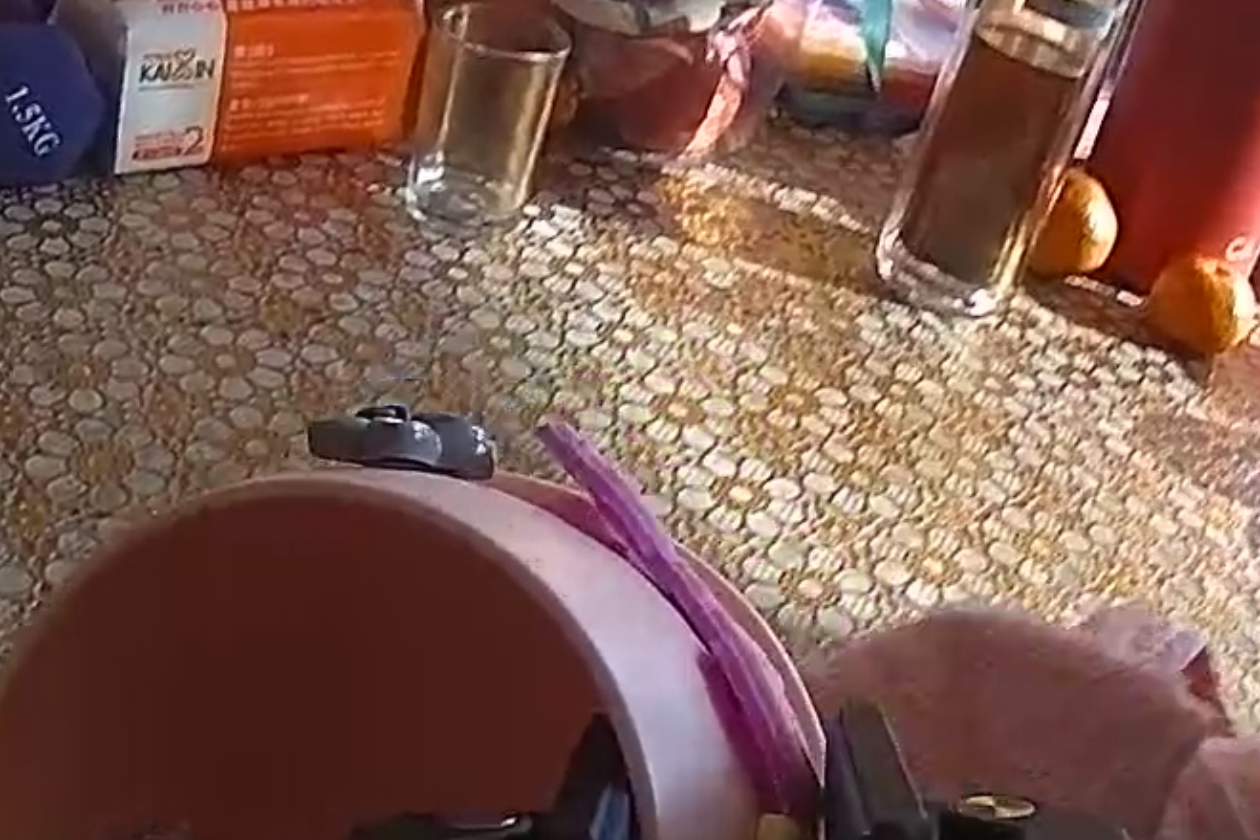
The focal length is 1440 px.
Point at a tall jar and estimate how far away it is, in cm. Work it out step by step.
Location: (1008, 113)
Edge pixels: (940, 86), (1077, 140)
Size in the image = √((1077 − 940)² + (140 − 86)²) = 147 px
Real size ≈ 6.0 cm
Depth = focal length × real size / size in the image = 1440 × 6.0 / 147 = 58.8 cm
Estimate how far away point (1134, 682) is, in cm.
22.7
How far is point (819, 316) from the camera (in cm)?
57.1
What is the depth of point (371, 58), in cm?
55.2
